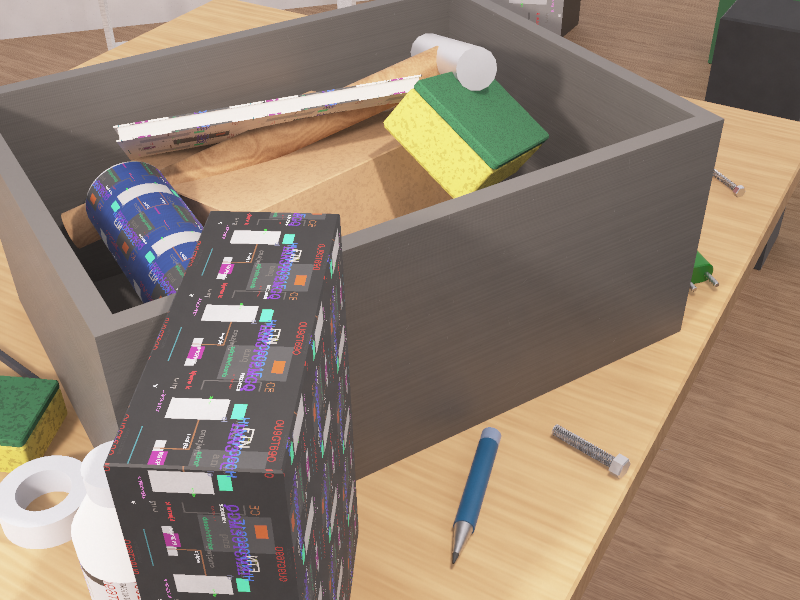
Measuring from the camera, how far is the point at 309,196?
1.941 feet

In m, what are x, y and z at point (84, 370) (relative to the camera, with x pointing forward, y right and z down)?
(0.518, -0.169, 0.038)

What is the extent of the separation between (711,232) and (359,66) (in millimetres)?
323

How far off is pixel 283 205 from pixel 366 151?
0.08m

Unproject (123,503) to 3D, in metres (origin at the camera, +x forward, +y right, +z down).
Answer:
(0.323, -0.092, 0.068)

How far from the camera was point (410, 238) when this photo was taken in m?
0.51

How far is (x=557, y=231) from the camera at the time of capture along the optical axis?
1.881ft

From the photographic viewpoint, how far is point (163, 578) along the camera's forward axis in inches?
13.62

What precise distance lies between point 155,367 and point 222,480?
0.06 m

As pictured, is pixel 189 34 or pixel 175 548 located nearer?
pixel 175 548

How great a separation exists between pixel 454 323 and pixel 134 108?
30.3 cm

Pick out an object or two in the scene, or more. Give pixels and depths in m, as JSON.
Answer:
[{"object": "bolt", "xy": [730, 184], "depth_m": 0.858}, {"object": "box", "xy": [245, 422], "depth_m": 0.326}]

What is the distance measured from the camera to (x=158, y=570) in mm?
343

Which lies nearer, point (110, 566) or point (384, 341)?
point (110, 566)

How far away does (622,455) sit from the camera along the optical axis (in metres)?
0.59

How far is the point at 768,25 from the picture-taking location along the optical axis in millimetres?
1851

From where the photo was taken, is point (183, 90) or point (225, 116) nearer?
point (225, 116)

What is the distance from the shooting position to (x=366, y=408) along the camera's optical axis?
0.56 metres
